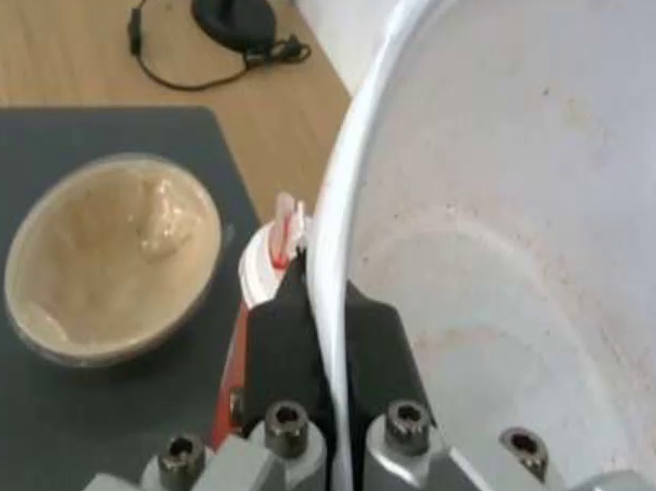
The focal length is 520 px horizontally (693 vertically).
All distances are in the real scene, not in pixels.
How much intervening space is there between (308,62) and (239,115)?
0.674 ft

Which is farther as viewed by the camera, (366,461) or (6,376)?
(6,376)

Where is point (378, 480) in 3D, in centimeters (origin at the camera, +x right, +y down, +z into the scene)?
(0.8, 3.0, 9.0)

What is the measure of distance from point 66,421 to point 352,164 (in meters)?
0.397

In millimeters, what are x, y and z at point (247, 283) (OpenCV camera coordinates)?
(-54, 19, 344)

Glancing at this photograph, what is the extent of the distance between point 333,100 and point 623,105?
714 millimetres

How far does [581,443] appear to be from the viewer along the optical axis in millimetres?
201

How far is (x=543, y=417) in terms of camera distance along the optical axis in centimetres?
19.9

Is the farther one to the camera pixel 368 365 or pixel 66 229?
pixel 66 229

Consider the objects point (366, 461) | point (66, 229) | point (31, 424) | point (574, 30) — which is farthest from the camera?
point (66, 229)

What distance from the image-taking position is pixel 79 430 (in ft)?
1.373

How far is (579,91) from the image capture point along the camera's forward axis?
0.192 meters

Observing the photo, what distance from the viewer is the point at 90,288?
47.4 cm

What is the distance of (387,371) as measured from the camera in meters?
0.106

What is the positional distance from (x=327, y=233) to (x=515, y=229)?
0.115 metres

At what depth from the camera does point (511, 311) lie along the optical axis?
0.669 feet

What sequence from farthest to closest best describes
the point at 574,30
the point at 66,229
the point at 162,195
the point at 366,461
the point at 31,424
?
the point at 162,195 > the point at 66,229 > the point at 31,424 > the point at 574,30 > the point at 366,461

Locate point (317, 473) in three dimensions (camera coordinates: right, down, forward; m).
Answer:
(-0.002, 0.029, 0.088)

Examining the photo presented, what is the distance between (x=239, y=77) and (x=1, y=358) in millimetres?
493

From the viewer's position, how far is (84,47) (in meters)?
0.693

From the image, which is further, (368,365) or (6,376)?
(6,376)

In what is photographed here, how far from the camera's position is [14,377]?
0.418 metres

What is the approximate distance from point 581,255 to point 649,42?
0.058m
